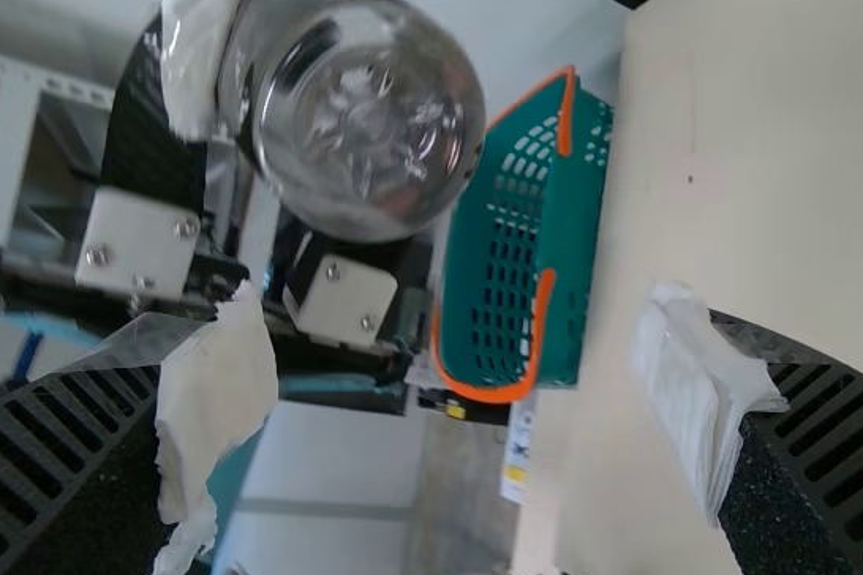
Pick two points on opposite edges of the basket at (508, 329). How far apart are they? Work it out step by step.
Actual span ≈ 38.8 cm
Edge pixels: (497, 402), (542, 83)
Span in pixels = √((542 − 497)² + (402 − 83)²) = 322 px
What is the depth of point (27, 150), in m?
0.962
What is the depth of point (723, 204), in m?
0.512
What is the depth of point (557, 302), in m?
0.641
